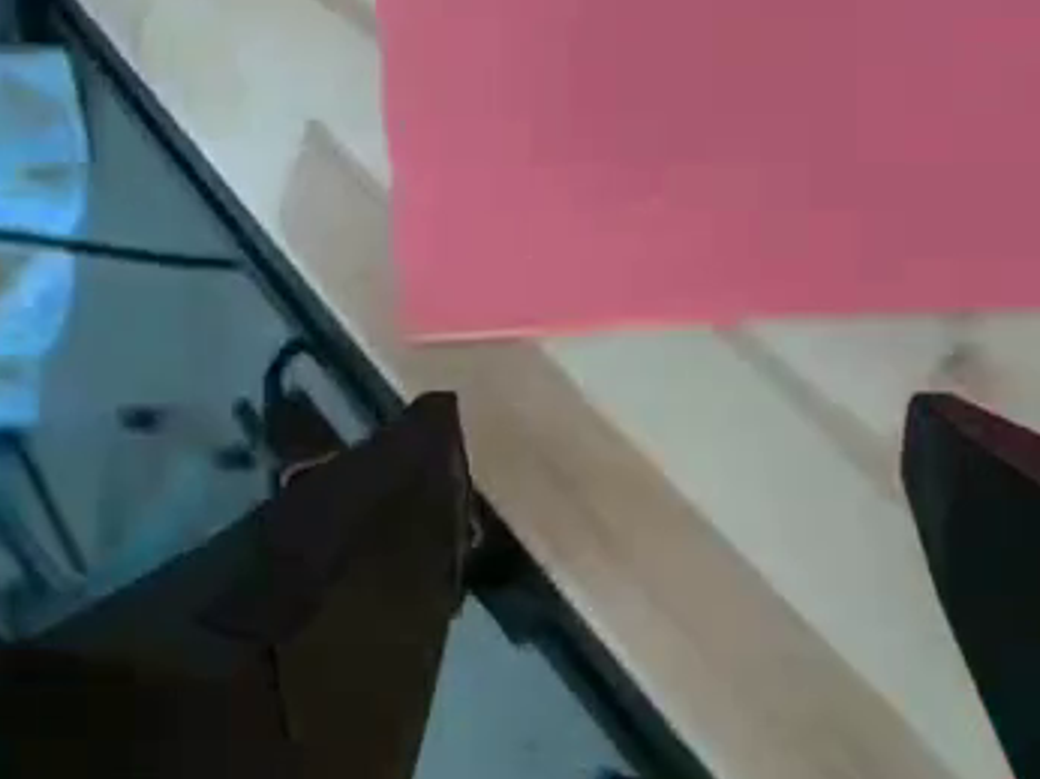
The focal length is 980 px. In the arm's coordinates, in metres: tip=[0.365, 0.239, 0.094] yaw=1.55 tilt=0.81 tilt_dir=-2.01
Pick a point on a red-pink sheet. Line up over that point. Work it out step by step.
Red-pink sheet: pixel (861, 1)
Where the gripper would land: (1020, 360)
Gap right in the image ≈ -0.032 m
Gap up in the image ≈ 0.068 m
Image right, in the arm's axes = (cos(yaw), sin(yaw)) = (cos(1.55), sin(1.55)) = (0.021, 1.000)
Image up, in the arm's axes = (-sin(yaw), cos(yaw)) = (-1.000, 0.021)
Move = gap right × image right + gap up × image up = -0.032 × (0.021, 1.000) + 0.068 × (-1.000, 0.021) = (-0.069, -0.031) m
Goal = tip + move = (0.365, 0.239) + (-0.069, -0.031) = (0.296, 0.208) m
Distance to move = √((-0.069)² + (-0.031)²) = 0.076 m
Lined up to begin with (within 0.02 m)? 0.076 ≥ 0.02, so no
